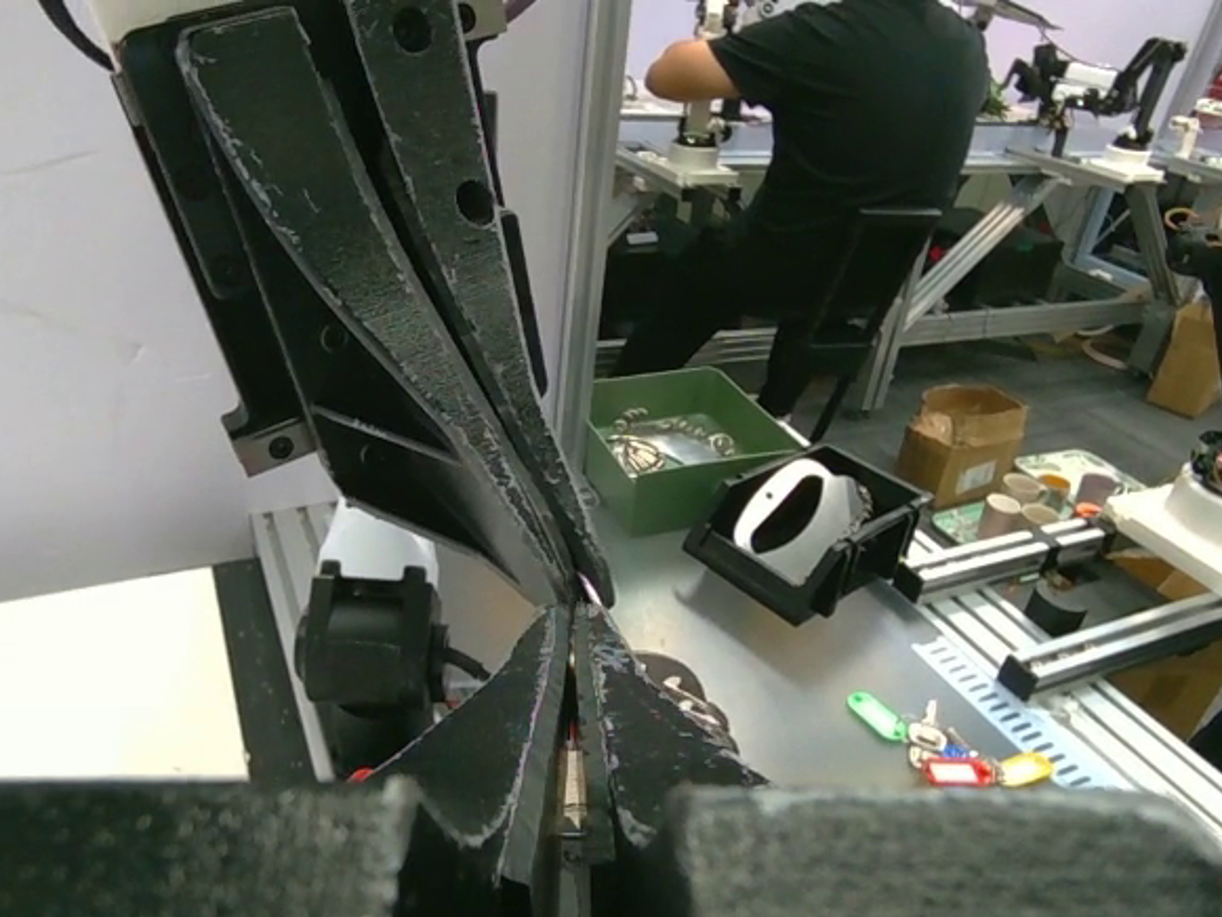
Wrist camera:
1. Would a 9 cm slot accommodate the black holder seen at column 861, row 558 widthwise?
no
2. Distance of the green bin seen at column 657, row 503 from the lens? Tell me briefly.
Maybe 82.1 cm.
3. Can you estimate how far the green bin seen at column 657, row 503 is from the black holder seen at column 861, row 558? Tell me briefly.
I'd say 18.2 cm.
